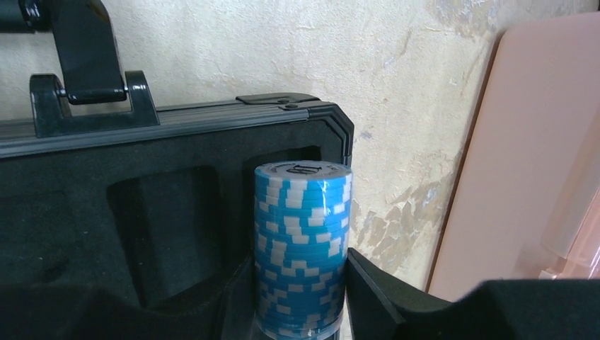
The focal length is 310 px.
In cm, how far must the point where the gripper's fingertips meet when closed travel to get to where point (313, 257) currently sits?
3.9

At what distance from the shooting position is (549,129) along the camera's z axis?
216 mm

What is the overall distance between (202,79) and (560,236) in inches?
10.03

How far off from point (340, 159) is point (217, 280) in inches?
3.51

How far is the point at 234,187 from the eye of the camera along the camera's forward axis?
0.443 feet

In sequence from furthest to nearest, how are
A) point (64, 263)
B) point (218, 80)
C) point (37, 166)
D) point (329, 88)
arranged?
point (329, 88), point (218, 80), point (64, 263), point (37, 166)

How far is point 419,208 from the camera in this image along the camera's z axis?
291 millimetres

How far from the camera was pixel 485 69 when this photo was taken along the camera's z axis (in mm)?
264

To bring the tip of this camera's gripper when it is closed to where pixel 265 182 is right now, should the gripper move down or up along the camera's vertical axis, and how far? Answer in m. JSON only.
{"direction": "up", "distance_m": 0.033}

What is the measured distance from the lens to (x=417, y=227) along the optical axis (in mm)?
300

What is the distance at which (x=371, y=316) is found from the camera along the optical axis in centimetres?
7.5

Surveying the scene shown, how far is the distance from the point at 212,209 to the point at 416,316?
120 mm

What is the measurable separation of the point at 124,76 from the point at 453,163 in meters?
0.274

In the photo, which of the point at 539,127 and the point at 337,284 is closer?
the point at 337,284

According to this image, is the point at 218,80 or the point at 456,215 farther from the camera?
the point at 456,215

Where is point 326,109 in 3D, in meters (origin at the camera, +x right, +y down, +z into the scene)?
(0.010, -0.030, 0.143)

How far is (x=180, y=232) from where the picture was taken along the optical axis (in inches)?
5.91

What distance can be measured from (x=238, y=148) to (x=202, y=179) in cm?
2.6

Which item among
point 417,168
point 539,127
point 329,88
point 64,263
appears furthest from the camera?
point 417,168

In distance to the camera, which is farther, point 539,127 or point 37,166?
point 539,127

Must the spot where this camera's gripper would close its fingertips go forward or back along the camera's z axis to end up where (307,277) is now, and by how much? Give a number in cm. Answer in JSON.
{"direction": "back", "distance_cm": 3.7}

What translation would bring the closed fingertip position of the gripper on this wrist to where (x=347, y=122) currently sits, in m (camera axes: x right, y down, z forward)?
(0.023, -0.061, 0.005)

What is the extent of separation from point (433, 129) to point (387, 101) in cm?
6.2

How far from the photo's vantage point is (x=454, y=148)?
28.2 centimetres

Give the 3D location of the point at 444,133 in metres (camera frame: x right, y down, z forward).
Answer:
(0.122, -0.035, 0.268)

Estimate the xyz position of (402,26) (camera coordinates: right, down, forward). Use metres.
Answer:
(0.066, -0.101, 0.209)

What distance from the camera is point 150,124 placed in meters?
0.111
